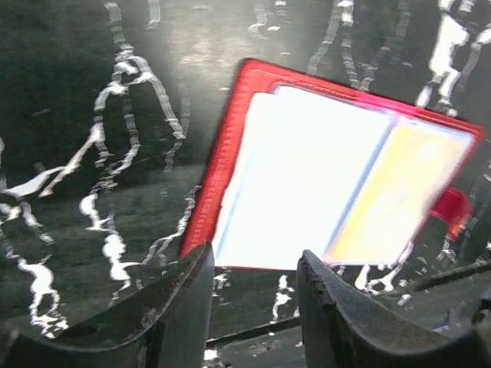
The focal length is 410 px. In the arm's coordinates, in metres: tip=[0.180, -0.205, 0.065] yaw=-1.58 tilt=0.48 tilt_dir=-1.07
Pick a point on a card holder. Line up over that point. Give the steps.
Card holder: at (336, 161)
Where the gripper would land: (210, 185)
Offset right in the picture: about 0.066 m
Offset up in the picture: about -0.001 m
Picture right, in the arm's axes = (cos(yaw), sin(yaw)) = (cos(-1.58), sin(-1.58)) = (-0.009, -1.000)
Picture up, in the arm's axes = (-sin(yaw), cos(yaw)) = (1.000, -0.009)
Move = offset right * picture right + offset up * picture up = 0.066 * (-0.009, -1.000) + (-0.001) * (1.000, -0.009) = (-0.002, -0.066) m
Target = tip + move = (0.180, -0.205) + (-0.002, -0.066) = (0.178, -0.271) m
Distance to move = sqrt((-0.002)^2 + (-0.066)^2) = 0.066 m
Lined up to begin with (within 0.02 m)? 0.066 >= 0.02, so no
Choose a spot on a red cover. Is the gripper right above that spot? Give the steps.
Red cover: at (261, 75)
Where the gripper would land: (210, 185)
Offset right in the picture: about 0.026 m
Offset up in the picture: about 0.046 m
Picture right, in the arm's axes = (cos(yaw), sin(yaw)) = (cos(-1.58), sin(-1.58)) = (-0.009, -1.000)
Picture up, in the arm's axes = (-sin(yaw), cos(yaw)) = (1.000, -0.009)
Move = offset right * picture right + offset up * picture up = 0.026 * (-0.009, -1.000) + 0.046 * (1.000, -0.009) = (0.046, -0.026) m
Target = tip + move = (0.180, -0.205) + (0.046, -0.026) = (0.226, -0.231) m
Distance to move = sqrt(0.046^2 + (-0.026)^2) = 0.053 m
Lined up (within 0.02 m)? 0.053 >= 0.02, so no
